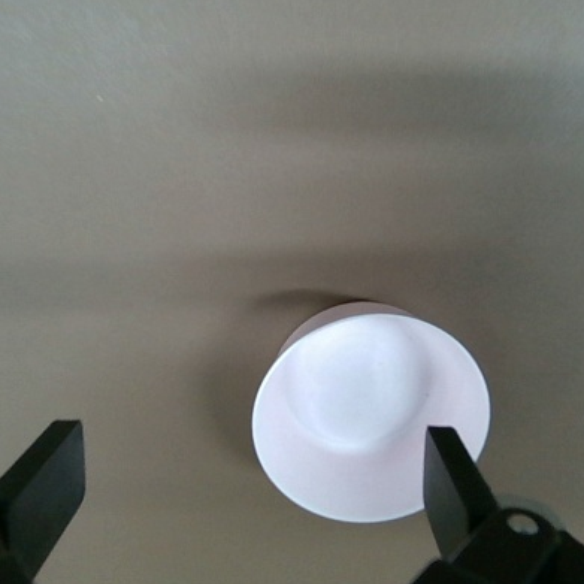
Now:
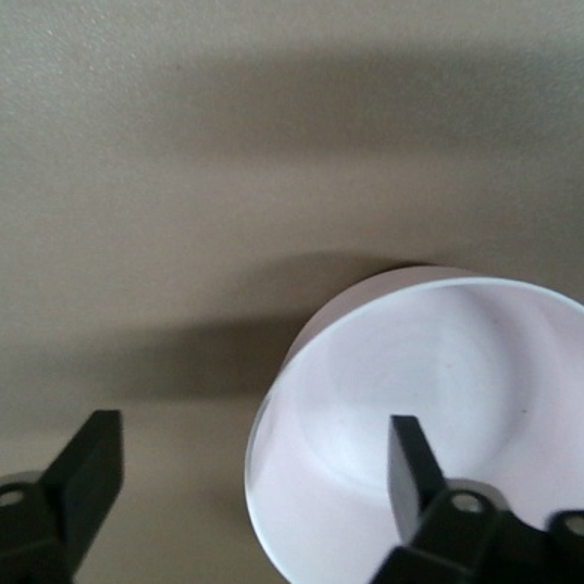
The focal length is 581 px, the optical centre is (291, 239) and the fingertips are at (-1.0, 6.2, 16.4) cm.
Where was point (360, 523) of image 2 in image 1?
[319, 459]
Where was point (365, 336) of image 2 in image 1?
[329, 342]
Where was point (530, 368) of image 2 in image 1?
[430, 368]
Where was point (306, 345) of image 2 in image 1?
[292, 345]
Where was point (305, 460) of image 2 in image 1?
[286, 416]
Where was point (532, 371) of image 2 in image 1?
[431, 370]
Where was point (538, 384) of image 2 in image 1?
[435, 380]
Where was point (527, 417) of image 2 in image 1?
[428, 398]
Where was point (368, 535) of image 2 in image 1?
[324, 463]
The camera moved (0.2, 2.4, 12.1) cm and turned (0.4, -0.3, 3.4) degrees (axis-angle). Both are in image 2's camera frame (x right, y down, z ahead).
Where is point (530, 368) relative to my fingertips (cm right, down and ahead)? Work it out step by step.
In image 1: (430, 368)
Lens distortion: small
Without the rotation = (430, 368) rotated by (-0.4, 0.3, -3.4) degrees = (441, 364)
Parallax in x = 441 - 530 = -89 px
Pixels from centre = 441 - 291 = 150 px
Depth = (focal length · move right - pixels from centre · move ahead) / parallax = (581 · 0.2 - 150 · 12.1) / (-89) = (116.2 - 1815) / (-89) = -1698.8 / (-89) = 19.1 cm
Right of the camera = (x - centre x) · depth / focal length = (530 - 291) · 19.1 / 581 = 7.9 cm
Down from the camera = (y - centre y) · depth / focal length = (368 - 239) · 19.1 / 581 = 4.2 cm
Offset = (right, down, depth) - fingertips = (7.9, 4.2, 19.1) - (-1.0, 6.2, 16.4) = (8.9, -2.0, 2.7) cm
If I closed now, would that point be between the fingertips? no
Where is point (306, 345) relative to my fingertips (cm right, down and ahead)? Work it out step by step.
In image 1: (292, 345)
Lens distortion: small
Without the rotation = (292, 345) rotated by (-0.4, 0.3, -3.4) degrees = (301, 349)
Parallax in x = 301 - 306 = -5 px, too small to triangulate
Depth by eye ≈ 15.4 cm
Right of the camera = (x - centre x) · depth / focal length = (306 - 291) · 15.4 / 581 = 0.4 cm
Down from the camera = (y - centre y) · depth / focal length = (345 - 239) · 15.4 / 581 = 2.8 cm
Offset = (right, down, depth) - fingertips = (0.4, 2.8, 15.4) - (-1.0, 6.2, 16.4) = (1.4, -3.4, -1.0) cm
If I closed now, would that point be between the fingertips? no
